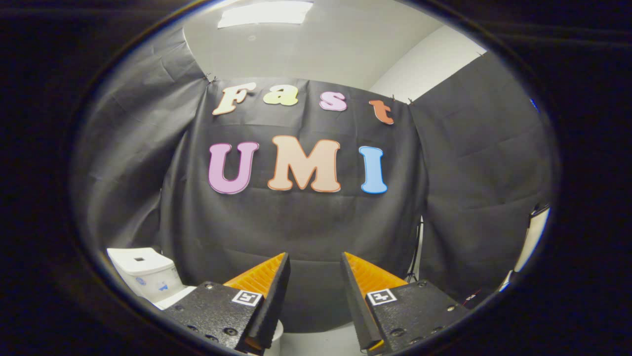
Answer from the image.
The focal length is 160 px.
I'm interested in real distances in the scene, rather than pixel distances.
Query: If I drew a straight line from pixel (414, 217) to pixel (382, 82), how long would it be? Reply in plain English.
Result: It comes to 192.8 centimetres.
Query: Along the viewing direction, how far away is pixel (361, 209)? Reply in plain English.
Result: The camera is 71.8 centimetres from pixel (361, 209).
Query: What depth would a depth sensor at the camera report for pixel (449, 147)? Reply in plain English.
Result: Its depth is about 68.2 centimetres.
Query: Does the gap between the lens and pixel (433, 262) exceed 30 centimetres?
Result: Yes.
Query: Is the camera closer to pixel (352, 164) than to pixel (382, 82)?
Result: Yes.
Query: Depth estimate for pixel (414, 217), please. Reply in plain English.
Result: Looks like 79.6 centimetres.
Query: In this picture, how far from the camera is pixel (348, 130)? Reply in plain English.
Result: Somewhere near 80.2 centimetres.
Query: Between pixel (449, 147) and pixel (352, 164), what's the distance? Reply in plain English.
Result: Best guess: 62.1 centimetres.
